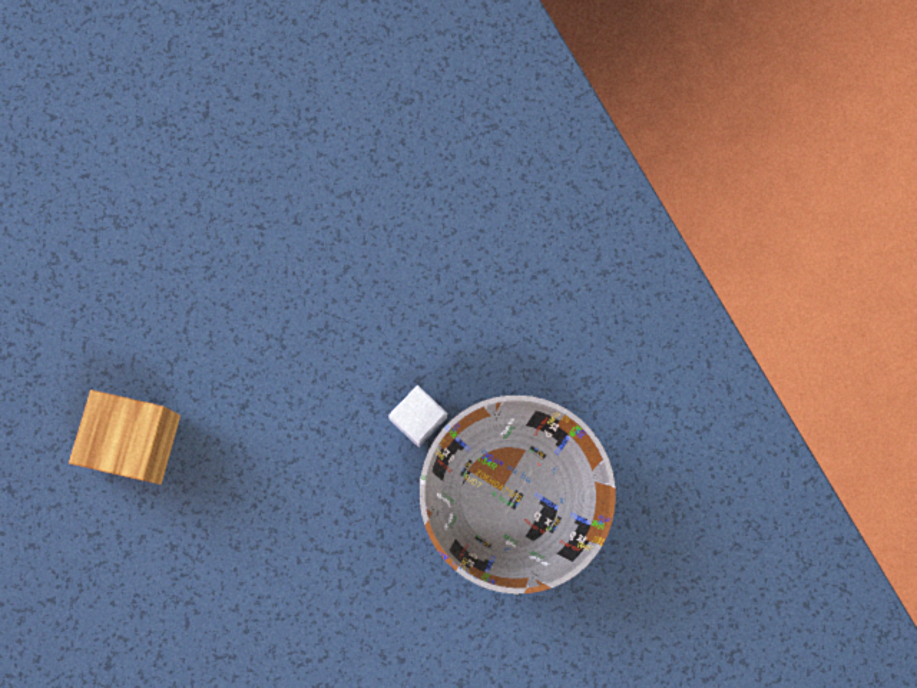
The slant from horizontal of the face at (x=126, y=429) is 0 deg.
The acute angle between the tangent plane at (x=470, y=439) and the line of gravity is 29 deg.
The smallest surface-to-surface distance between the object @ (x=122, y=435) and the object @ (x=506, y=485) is 142 mm.
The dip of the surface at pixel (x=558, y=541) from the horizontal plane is 57 deg.
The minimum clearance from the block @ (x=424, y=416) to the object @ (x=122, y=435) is 119 mm.
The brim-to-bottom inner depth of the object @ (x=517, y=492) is 46 mm.
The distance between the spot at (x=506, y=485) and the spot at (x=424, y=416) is 63 mm.
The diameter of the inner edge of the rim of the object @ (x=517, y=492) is 97 mm.
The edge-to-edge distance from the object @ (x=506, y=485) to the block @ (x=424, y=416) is 12 mm.
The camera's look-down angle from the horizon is 79 deg.
